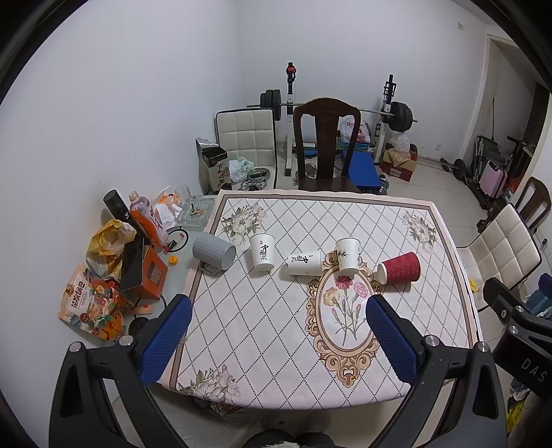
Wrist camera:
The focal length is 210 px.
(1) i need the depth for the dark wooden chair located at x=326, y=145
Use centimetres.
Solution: 122.2
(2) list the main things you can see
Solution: paper cups, table, chairs, barbell on a rack, bags, bottles, black gripper parts
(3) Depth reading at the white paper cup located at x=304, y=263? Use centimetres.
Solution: 53.3
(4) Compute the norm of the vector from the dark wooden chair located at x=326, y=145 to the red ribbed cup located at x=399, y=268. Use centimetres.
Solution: 97.5
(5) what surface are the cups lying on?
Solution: a table with a white floral-patterned cover
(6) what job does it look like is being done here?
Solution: probably picking up or sorting paper cups
